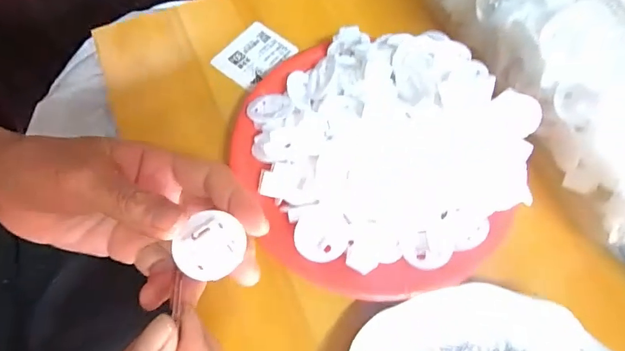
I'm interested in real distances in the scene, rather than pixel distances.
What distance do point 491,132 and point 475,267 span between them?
0.091m

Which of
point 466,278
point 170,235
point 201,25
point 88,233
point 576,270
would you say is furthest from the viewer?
point 201,25

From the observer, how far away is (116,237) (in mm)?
240

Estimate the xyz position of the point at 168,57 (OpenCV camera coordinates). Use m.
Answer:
(-0.123, -0.101, 0.371)

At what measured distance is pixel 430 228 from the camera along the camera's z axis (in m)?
0.287

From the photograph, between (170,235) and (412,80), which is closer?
(170,235)

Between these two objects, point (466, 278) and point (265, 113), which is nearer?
point (466, 278)

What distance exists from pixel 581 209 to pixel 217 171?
245mm

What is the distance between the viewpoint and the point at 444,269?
10.70 inches

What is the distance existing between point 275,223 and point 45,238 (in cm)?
13.1

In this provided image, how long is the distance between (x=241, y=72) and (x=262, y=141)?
0.094m

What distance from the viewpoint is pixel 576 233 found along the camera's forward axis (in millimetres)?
300

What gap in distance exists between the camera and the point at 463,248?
0.279 metres

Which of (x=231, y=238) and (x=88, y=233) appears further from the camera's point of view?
(x=88, y=233)

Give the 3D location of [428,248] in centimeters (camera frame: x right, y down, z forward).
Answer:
(7.5, 4.7, 28.0)

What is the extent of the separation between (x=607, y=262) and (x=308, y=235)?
7.94 inches

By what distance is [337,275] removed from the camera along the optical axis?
10.54 inches

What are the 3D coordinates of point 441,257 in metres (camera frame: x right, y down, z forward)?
(0.082, 0.053, 0.277)

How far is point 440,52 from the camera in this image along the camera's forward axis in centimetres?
29.1

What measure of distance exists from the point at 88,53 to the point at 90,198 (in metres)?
0.453

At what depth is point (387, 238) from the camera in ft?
0.953

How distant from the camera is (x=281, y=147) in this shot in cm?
28.6

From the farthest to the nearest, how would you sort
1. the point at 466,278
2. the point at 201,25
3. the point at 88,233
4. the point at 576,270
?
the point at 201,25
the point at 576,270
the point at 466,278
the point at 88,233
